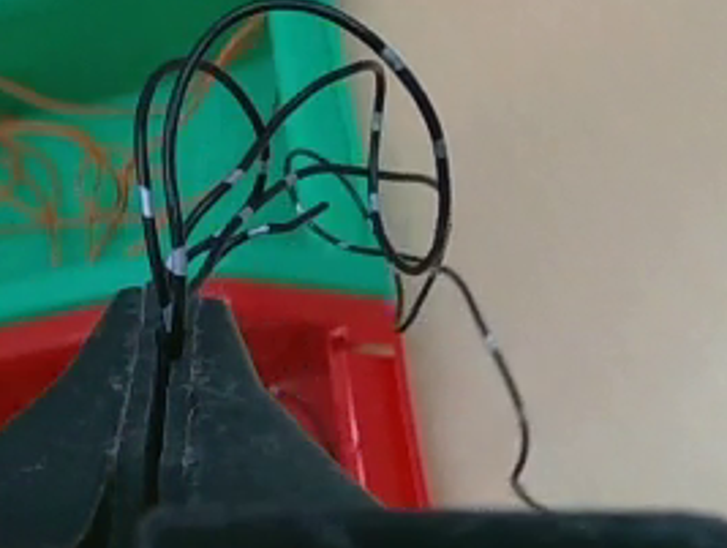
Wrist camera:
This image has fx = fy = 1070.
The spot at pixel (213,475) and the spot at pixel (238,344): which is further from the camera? the spot at pixel (238,344)
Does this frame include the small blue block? no
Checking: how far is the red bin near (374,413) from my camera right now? ~30.5 cm
